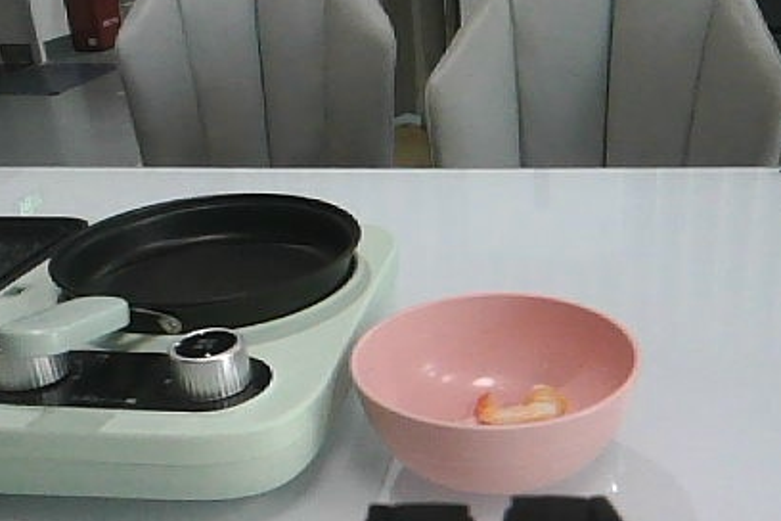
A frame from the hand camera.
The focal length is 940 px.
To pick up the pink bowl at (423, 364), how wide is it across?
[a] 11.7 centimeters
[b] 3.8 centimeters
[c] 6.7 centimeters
a

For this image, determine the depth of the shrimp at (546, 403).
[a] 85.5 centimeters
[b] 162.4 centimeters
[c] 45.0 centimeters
c

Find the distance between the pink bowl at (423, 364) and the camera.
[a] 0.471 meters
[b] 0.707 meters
a

